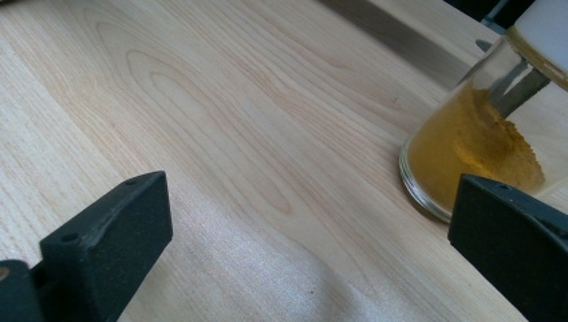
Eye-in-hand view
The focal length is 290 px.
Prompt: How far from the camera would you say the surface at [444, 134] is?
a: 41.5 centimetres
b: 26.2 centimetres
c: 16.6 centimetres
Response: c

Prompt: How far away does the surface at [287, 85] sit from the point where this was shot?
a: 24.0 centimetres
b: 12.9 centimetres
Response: a

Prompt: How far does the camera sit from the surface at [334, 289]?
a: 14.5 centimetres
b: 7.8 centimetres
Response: a

